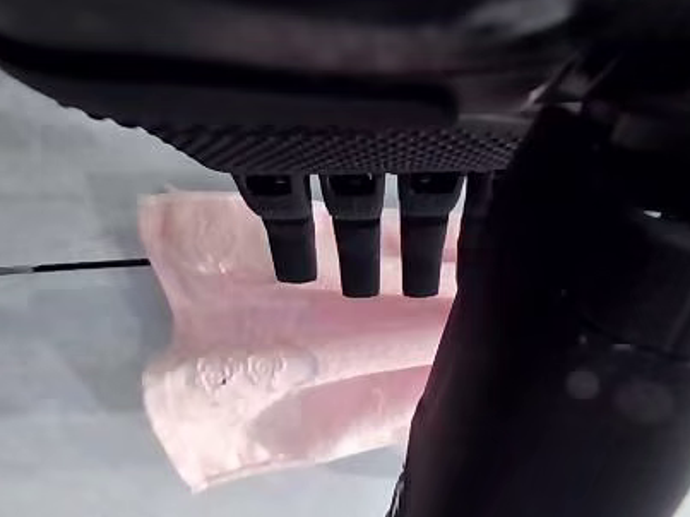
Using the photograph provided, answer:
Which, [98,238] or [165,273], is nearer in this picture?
[165,273]

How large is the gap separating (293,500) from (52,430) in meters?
0.226

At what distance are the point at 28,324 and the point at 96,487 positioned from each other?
0.160 m

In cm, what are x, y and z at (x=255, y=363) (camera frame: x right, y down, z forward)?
(-6.0, 7.3, 36.2)

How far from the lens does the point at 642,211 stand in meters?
0.041

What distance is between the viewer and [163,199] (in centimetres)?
39.6

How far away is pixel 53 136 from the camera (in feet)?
1.549

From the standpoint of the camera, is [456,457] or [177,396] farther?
[177,396]

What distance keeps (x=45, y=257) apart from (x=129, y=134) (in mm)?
128

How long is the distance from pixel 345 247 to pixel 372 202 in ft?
0.106

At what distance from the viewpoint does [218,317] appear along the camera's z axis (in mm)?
400

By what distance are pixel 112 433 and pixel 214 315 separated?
0.191 m

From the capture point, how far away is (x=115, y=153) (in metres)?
0.465

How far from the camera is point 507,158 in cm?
7.9

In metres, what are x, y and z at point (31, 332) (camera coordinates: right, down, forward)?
(-0.267, 0.068, 0.494)

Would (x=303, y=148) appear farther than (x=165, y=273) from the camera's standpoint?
No

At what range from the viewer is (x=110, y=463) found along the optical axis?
0.499 metres

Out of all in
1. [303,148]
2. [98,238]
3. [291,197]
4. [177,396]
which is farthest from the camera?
[98,238]

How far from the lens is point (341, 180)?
0.384 ft

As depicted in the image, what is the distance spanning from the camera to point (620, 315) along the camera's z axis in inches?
1.63

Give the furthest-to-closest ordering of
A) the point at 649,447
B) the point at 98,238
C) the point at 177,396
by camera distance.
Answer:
the point at 98,238 → the point at 177,396 → the point at 649,447

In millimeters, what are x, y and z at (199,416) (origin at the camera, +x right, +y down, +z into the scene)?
(-102, 113, 375)
